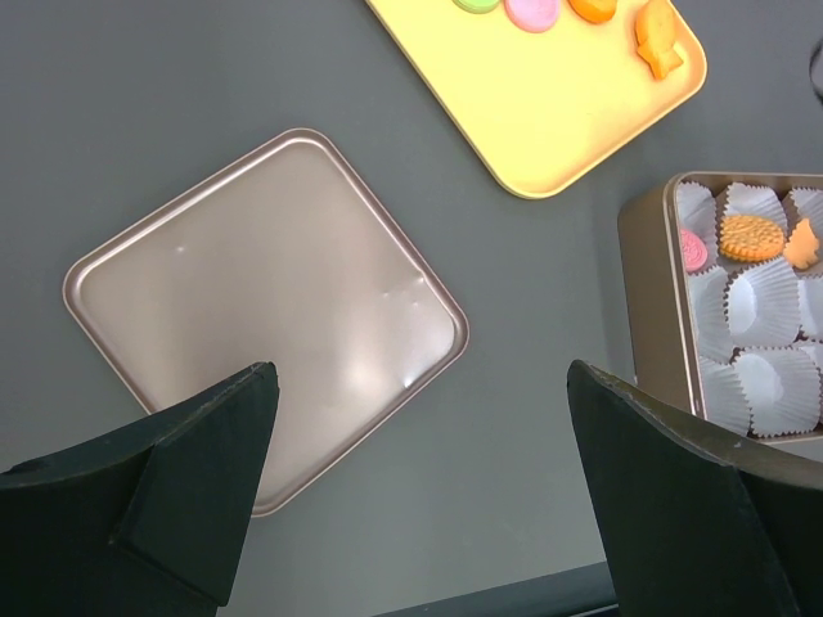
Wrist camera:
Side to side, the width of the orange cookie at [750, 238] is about 0.047m.
